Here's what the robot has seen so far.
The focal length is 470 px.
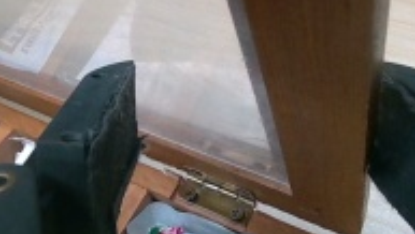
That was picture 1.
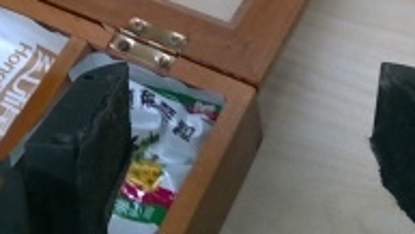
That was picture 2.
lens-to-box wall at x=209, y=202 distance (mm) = 153
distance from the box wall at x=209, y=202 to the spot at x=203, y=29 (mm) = 60
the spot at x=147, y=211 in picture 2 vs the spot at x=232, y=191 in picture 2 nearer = spot at x=147, y=211 in picture 2
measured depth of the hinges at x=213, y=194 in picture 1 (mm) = 148
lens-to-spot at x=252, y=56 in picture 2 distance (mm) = 158
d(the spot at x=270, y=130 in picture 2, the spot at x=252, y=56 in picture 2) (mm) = 51
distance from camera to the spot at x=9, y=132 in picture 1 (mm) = 177
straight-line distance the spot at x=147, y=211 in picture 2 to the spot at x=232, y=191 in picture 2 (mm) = 45
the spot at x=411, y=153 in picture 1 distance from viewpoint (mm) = 77
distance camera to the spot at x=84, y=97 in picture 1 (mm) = 83
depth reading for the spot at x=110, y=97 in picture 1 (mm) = 82
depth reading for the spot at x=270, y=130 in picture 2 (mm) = 200
